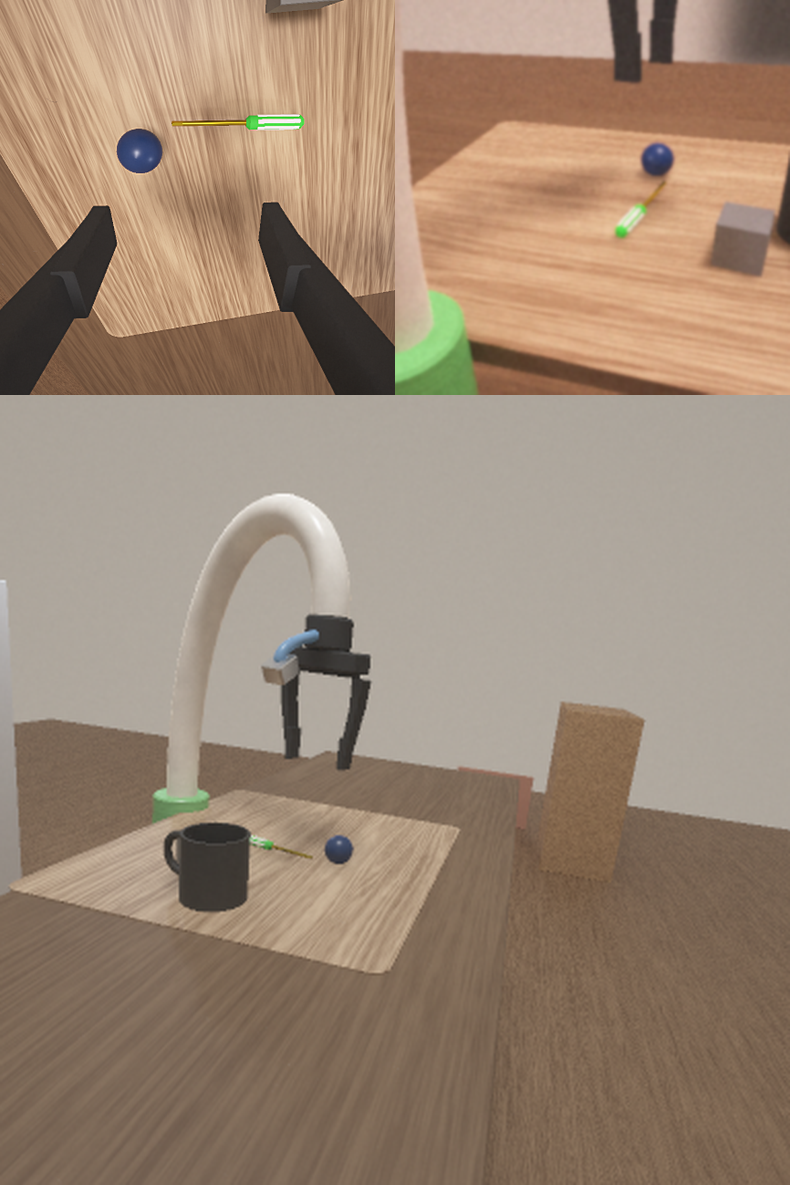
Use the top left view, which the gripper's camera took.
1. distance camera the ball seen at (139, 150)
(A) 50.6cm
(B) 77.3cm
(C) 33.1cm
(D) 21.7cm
D
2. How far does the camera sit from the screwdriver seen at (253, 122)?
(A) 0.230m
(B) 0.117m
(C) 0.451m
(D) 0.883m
A
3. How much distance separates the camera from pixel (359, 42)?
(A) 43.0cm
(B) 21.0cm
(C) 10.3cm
B
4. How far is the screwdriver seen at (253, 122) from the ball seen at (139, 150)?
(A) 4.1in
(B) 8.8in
A
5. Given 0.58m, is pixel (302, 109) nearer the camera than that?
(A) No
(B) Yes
B
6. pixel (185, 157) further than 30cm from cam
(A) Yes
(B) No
B
